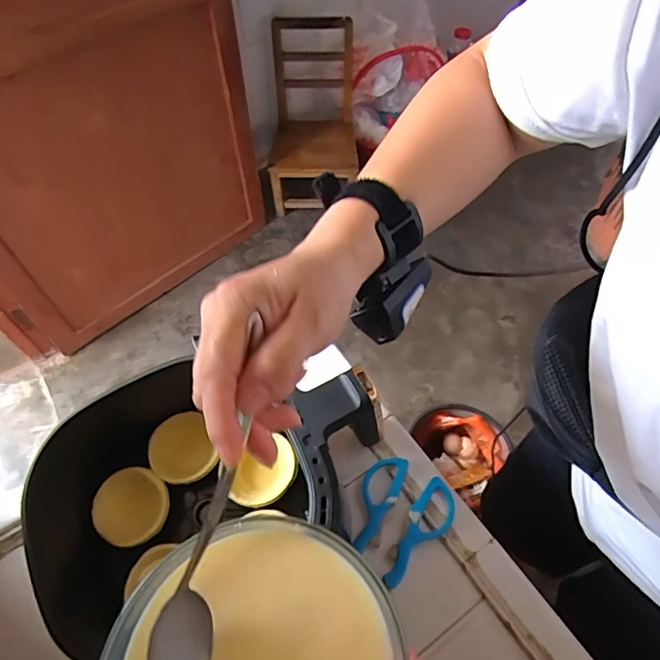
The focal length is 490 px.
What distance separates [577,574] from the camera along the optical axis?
66.7cm

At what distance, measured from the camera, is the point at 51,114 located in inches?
41.95

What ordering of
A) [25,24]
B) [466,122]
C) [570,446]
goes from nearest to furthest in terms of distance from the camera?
[466,122], [570,446], [25,24]

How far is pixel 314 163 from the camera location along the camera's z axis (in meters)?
1.668

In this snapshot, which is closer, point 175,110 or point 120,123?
point 120,123

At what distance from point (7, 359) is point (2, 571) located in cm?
121.1

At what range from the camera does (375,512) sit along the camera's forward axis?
44.7 centimetres

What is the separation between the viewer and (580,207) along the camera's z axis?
182.1 cm

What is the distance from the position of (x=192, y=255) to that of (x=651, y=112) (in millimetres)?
1483

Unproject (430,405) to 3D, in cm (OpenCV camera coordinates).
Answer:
(28.1, 21.1, 135.6)

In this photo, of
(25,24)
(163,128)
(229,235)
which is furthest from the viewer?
(229,235)

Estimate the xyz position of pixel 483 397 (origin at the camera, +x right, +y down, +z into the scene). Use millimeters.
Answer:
(435, 193, 1369)

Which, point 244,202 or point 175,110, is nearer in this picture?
point 175,110

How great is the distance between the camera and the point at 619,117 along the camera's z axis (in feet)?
0.901

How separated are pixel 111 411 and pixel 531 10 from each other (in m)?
0.445

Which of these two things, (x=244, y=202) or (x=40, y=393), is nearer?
(x=40, y=393)

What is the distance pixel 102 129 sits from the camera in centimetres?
119.9

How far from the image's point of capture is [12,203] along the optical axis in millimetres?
1157

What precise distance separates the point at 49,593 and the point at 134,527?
0.077m

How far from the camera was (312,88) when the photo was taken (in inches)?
68.21

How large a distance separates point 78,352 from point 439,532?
53.39 inches

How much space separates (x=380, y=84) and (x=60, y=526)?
1769 mm

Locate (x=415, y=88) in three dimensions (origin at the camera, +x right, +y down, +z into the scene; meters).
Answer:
(0.327, -0.914, 1.877)
